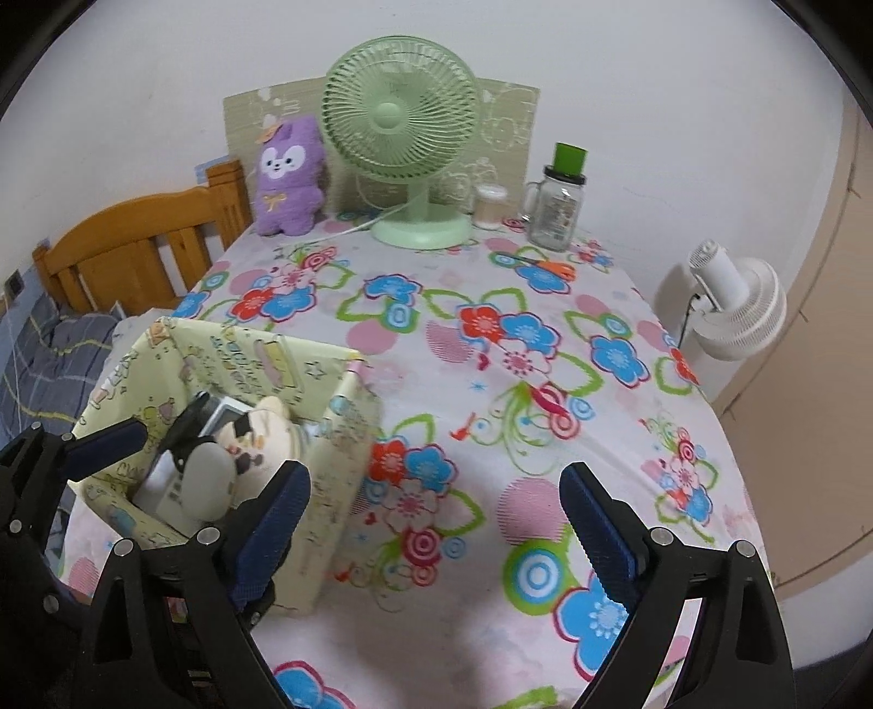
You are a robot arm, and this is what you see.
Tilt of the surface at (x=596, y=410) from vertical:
90°
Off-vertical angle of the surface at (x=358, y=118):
5°
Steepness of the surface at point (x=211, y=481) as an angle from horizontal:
10°
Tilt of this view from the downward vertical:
46°
